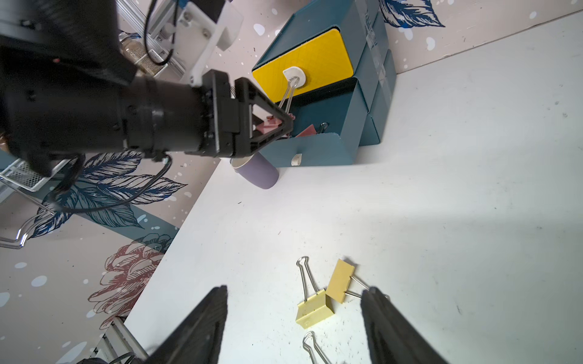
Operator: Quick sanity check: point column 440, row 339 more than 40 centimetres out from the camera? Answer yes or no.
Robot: No
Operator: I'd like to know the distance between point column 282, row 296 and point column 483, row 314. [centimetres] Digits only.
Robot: 26
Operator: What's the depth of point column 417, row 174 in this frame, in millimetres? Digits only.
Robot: 339
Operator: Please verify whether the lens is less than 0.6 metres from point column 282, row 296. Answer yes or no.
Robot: Yes
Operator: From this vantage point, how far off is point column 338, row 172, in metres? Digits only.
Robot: 0.44
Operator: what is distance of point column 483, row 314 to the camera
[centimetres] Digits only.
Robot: 21
